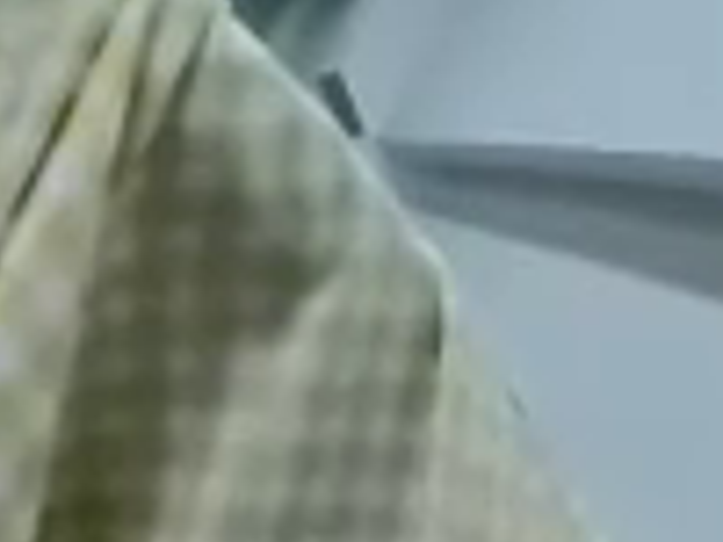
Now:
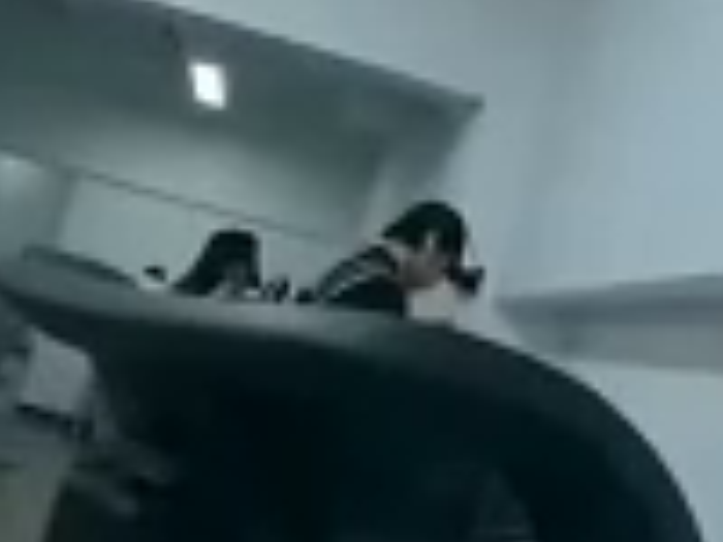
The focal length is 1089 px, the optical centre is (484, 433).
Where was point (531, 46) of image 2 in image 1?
out of view
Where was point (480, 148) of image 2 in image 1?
out of view
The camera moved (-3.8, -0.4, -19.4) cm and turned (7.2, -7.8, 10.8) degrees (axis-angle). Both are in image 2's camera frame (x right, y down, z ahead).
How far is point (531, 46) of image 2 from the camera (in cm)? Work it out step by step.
In image 1: out of view, so can't triangulate
Depth: about 367.5 cm
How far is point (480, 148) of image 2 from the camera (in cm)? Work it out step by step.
In image 1: out of view, so can't triangulate
Depth: about 367.5 cm
